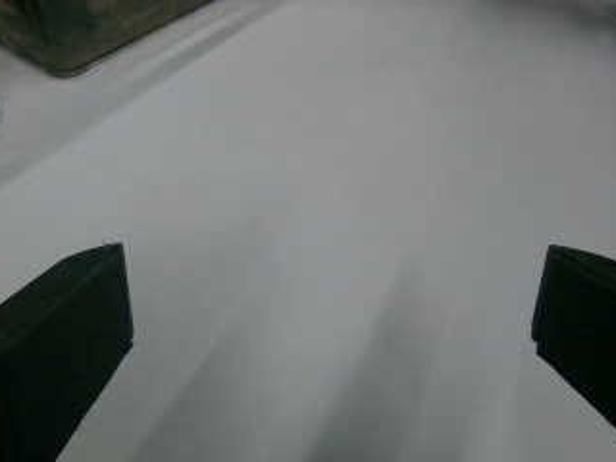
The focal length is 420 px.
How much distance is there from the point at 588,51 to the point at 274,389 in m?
0.358

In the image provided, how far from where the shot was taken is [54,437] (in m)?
0.063

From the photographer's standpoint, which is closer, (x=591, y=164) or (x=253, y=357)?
(x=253, y=357)

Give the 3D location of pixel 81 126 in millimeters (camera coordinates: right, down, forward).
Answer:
(-99, -46, 178)

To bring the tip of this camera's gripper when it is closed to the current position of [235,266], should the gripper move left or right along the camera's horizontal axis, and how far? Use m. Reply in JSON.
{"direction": "left", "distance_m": 0.032}

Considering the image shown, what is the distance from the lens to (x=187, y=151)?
18.1 cm

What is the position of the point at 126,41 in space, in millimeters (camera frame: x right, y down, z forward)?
(-94, -98, 211)

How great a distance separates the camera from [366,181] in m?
0.191

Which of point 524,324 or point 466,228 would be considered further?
point 466,228

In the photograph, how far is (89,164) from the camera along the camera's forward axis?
16.6cm

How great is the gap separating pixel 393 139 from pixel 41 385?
0.618 feet

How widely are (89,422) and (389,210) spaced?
0.134m

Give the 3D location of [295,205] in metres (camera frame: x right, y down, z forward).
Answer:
(-0.005, -0.011, 0.174)

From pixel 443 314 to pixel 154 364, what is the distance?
0.102 metres

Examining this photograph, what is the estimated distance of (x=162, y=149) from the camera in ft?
0.588

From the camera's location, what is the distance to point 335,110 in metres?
0.220

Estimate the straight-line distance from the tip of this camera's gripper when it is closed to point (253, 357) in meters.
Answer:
0.044

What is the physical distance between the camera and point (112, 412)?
11.5cm

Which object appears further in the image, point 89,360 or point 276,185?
point 276,185

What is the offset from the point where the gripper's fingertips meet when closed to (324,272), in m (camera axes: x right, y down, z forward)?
(0.000, 0.008, 0.043)

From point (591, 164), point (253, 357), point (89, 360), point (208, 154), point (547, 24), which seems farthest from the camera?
point (547, 24)

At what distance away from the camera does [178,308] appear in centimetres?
13.7

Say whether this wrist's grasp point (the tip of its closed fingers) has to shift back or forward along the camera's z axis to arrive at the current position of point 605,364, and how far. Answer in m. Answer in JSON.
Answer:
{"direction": "back", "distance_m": 0.043}

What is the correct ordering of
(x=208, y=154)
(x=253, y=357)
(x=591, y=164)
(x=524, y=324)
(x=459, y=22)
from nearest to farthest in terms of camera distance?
(x=253, y=357), (x=524, y=324), (x=208, y=154), (x=591, y=164), (x=459, y=22)

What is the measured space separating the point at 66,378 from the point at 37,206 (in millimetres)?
108

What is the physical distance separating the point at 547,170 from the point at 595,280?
6.92 inches

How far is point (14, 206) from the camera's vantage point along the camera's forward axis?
0.148 meters
